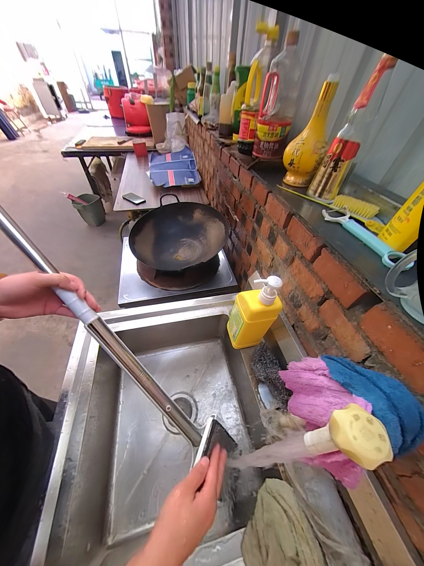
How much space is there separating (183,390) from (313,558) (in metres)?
0.452

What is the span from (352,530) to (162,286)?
0.781m

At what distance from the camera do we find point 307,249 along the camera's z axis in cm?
40.3

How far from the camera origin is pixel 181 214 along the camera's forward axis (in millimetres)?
973

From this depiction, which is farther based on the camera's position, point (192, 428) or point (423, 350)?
point (192, 428)

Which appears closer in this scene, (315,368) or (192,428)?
(315,368)

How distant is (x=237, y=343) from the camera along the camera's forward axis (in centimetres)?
53.5

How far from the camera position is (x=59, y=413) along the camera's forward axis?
1.386ft

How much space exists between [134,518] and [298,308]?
67.4 centimetres

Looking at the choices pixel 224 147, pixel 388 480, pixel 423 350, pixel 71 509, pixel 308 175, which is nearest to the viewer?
pixel 423 350

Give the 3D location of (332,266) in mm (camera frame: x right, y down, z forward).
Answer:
(228, -32, 344)

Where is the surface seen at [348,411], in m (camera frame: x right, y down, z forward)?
(0.134, 0.126, 0.179)

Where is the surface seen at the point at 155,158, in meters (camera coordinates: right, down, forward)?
(-0.521, -1.157, 1.692)

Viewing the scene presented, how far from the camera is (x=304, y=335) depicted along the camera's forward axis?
0.446 m

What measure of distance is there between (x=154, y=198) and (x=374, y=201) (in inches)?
53.33

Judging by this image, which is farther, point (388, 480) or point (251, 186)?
point (251, 186)

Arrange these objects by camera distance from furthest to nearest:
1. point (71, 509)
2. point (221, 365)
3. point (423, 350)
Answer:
point (221, 365) > point (71, 509) > point (423, 350)

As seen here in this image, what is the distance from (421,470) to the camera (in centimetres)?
24.5

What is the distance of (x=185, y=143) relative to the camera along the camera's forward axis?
1556 mm

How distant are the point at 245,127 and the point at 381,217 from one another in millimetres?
569

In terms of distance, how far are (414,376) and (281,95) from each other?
77.5 cm

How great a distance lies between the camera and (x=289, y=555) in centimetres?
30.2

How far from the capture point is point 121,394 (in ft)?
2.066
